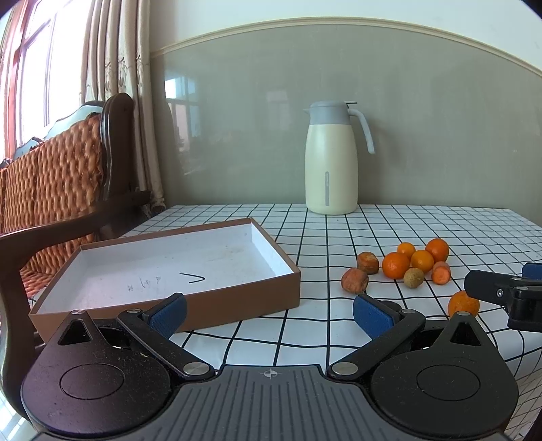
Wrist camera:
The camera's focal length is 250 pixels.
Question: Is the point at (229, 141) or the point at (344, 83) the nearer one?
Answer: The point at (344, 83).

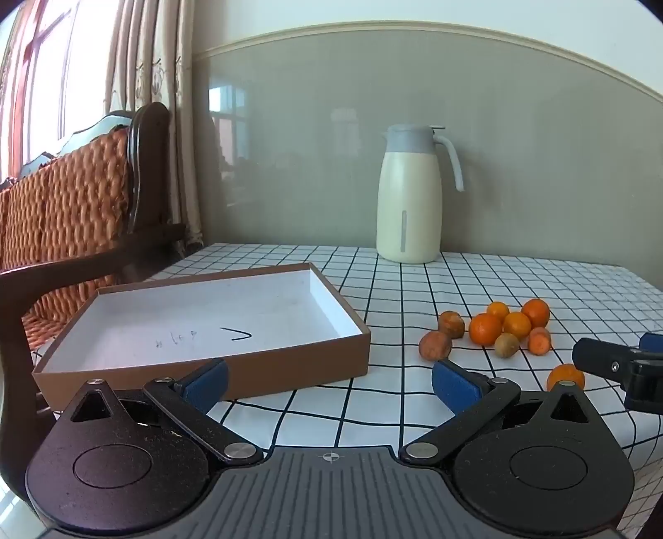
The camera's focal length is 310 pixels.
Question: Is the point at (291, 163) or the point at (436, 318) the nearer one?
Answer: The point at (436, 318).

